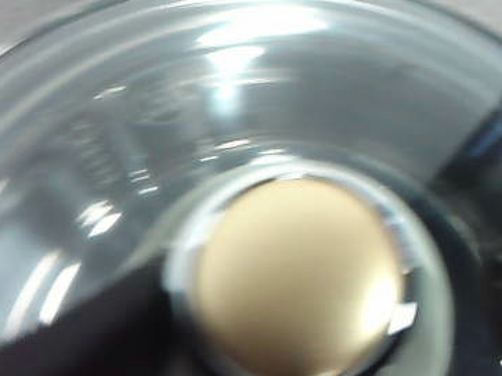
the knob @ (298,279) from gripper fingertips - 1.7cm
